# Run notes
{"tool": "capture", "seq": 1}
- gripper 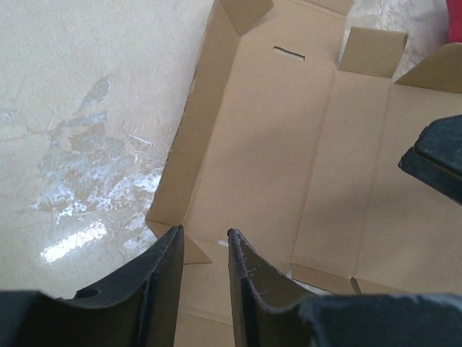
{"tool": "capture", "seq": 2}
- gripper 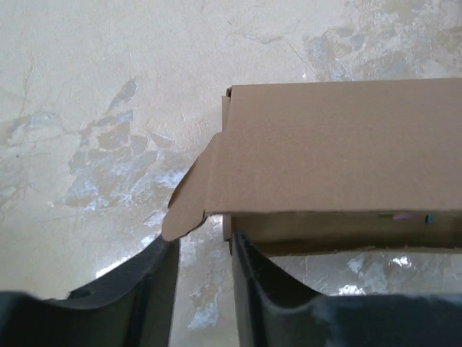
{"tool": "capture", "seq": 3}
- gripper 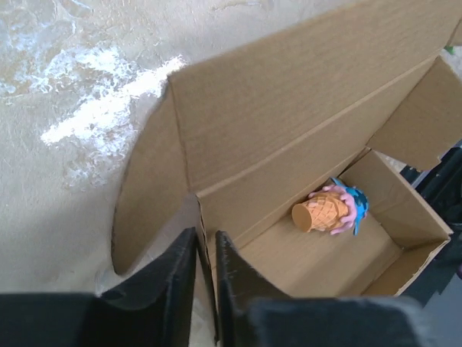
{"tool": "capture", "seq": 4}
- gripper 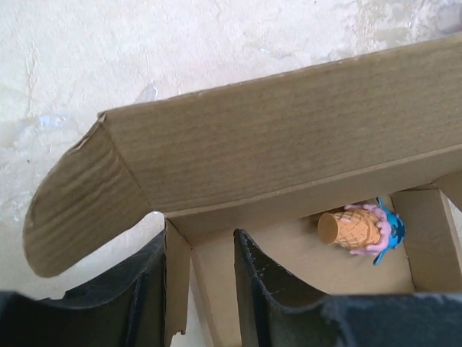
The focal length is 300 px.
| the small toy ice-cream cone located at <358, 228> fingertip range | 13 centimeters |
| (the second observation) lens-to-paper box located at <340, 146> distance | 9 centimeters |
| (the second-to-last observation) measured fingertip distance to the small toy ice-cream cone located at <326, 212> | 12 centimeters |
